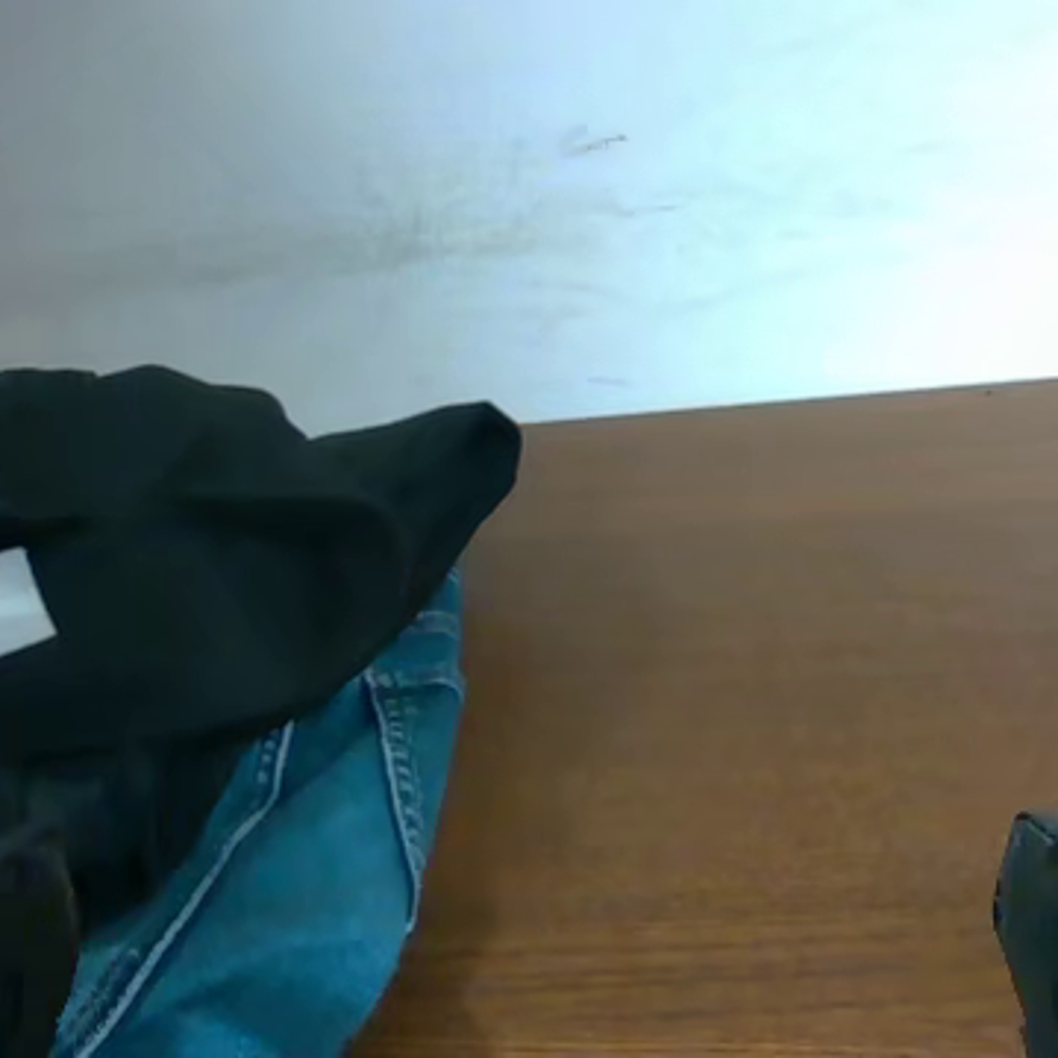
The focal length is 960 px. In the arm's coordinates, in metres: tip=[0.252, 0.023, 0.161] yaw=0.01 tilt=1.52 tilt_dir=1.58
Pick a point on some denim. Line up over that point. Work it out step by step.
Denim: at (307, 853)
Going straight down, the gripper lands: below the image
Error right in the image ≈ -0.088 m
Error up in the image ≈ 0.132 m
Image right, in the arm's axes = (cos(yaw), sin(yaw)) = (cos(0.01), sin(0.01)) = (1.000, 0.010)
Image up, in the arm's axes = (-sin(yaw), cos(yaw)) = (-0.010, 1.000)
Move = error right * image right + error up * image up = -0.088 * (1.000, 0.010) + 0.132 * (-0.010, 1.000) = (-0.089, 0.131) m
Goal = tip + move = (0.252, 0.023) + (-0.089, 0.131) = (0.163, 0.154) m
Distance to move = sqrt((-0.089)^2 + 0.131^2) = 0.158 m
Lined up already (within 0.02 m)? 0.158 >= 0.02, so no
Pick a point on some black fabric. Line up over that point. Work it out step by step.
Black fabric: at (42, 589)
Going straight down, the gripper lands: below the image
Error right in the image ≈ -0.126 m
Error up in the image ≈ 0.127 m
Image right, in the arm's axes = (cos(yaw), sin(yaw)) = (cos(0.01), sin(0.01)) = (1.000, 0.010)
Image up, in the arm's axes = (-sin(yaw), cos(yaw)) = (-0.010, 1.000)
Move = error right * image right + error up * image up = -0.126 * (1.000, 0.010) + 0.127 * (-0.010, 1.000) = (-0.127, 0.126) m
Goal = tip + move = (0.252, 0.023) + (-0.127, 0.126) = (0.125, 0.149) m
Distance to move = sqrt((-0.127)^2 + 0.126^2) = 0.179 m
Lined up already (within 0.02 m)? 0.179 >= 0.02, so no
